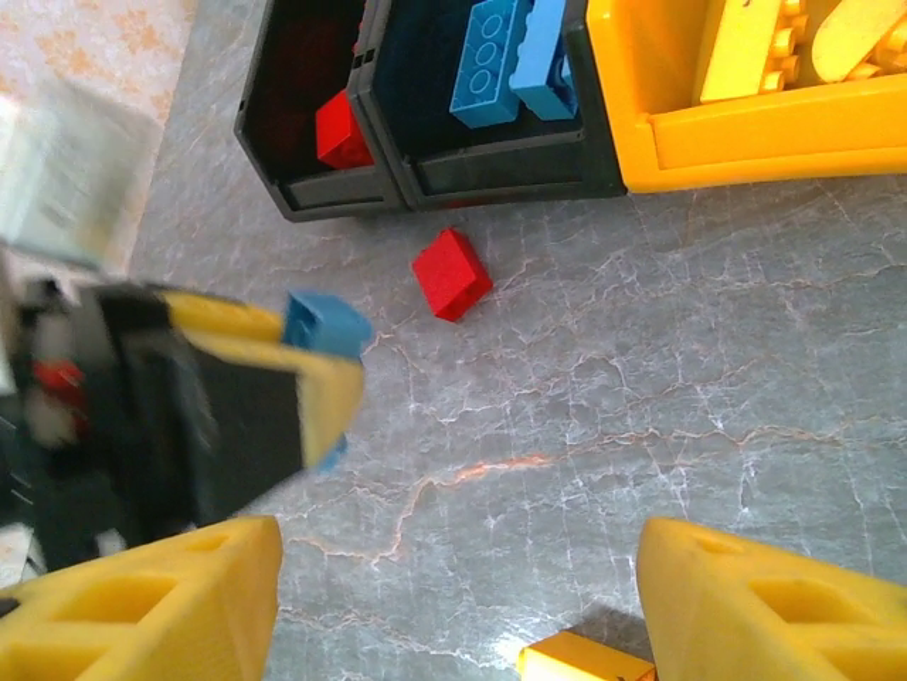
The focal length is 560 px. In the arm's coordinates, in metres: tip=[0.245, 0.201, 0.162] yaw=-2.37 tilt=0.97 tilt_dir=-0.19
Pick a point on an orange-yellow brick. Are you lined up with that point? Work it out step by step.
Orange-yellow brick: at (578, 660)
Spot straight below the gripper: (718, 521)
Error right in the picture ≈ -0.047 m
Error up in the picture ≈ -0.049 m
Picture right, in the arm's axes = (cos(yaw), sin(yaw)) = (cos(-2.37), sin(-2.37)) = (-0.717, -0.697)
Picture up, in the arm's axes = (-sin(yaw), cos(yaw)) = (0.697, -0.717)
Move = error right · picture right + error up · picture up = -0.047 · (-0.717, -0.697) + (-0.049) · (0.697, -0.717) = (0.000, 0.068) m
New position = tip + move = (0.245, 0.201) + (0.000, 0.068) = (0.245, 0.269) m
Distance to move = √(0.000² + 0.068²) = 0.068 m
Lined up (within 0.02 m)? 0.068 ≥ 0.02, so no
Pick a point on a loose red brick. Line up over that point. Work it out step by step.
Loose red brick: at (454, 274)
Spot straight below the gripper: (718, 521)
Error right in the picture ≈ -0.109 m
Error up in the picture ≈ 0.120 m
Picture right, in the arm's axes = (cos(yaw), sin(yaw)) = (cos(-2.37), sin(-2.37)) = (-0.717, -0.697)
Picture up, in the arm's axes = (-sin(yaw), cos(yaw)) = (0.697, -0.717)
Move = error right · picture right + error up · picture up = -0.109 · (-0.717, -0.697) + 0.120 · (0.697, -0.717) = (0.162, -0.010) m
New position = tip + move = (0.245, 0.201) + (0.162, -0.010) = (0.407, 0.191) m
Distance to move = √(0.162² + (-0.010)²) = 0.162 m
Already lined up (within 0.02 m)? 0.162 ≥ 0.02, so no
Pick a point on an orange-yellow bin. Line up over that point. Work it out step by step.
Orange-yellow bin: at (765, 135)
Spot straight below the gripper: (718, 521)
Error right in the picture ≈ 0.042 m
Error up in the picture ≈ 0.119 m
Picture right, in the arm's axes = (cos(yaw), sin(yaw)) = (cos(-2.37), sin(-2.37)) = (-0.717, -0.697)
Picture up, in the arm's axes = (-sin(yaw), cos(yaw)) = (0.697, -0.717)
Move = error right · picture right + error up · picture up = 0.042 · (-0.717, -0.697) + 0.119 · (0.697, -0.717) = (0.053, -0.115) m
New position = tip + move = (0.245, 0.201) + (0.053, -0.115) = (0.298, 0.086) m
Distance to move = √(0.053² + (-0.115)²) = 0.127 m
Already lined up (within 0.02 m)? 0.127 ≥ 0.02, so no
